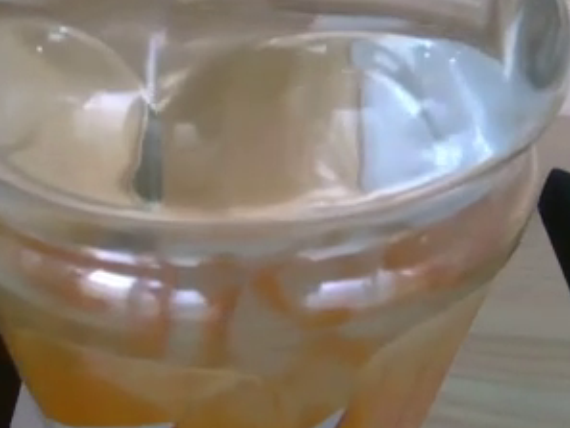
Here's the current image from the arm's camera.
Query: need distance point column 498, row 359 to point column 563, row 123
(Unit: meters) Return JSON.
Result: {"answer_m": 0.212}
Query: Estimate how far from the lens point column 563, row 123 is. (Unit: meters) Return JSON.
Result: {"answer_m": 0.399}
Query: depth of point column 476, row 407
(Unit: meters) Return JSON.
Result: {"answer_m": 0.226}
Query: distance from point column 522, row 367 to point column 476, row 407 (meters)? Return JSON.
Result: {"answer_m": 0.029}
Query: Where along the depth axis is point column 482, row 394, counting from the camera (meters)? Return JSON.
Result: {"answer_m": 0.231}
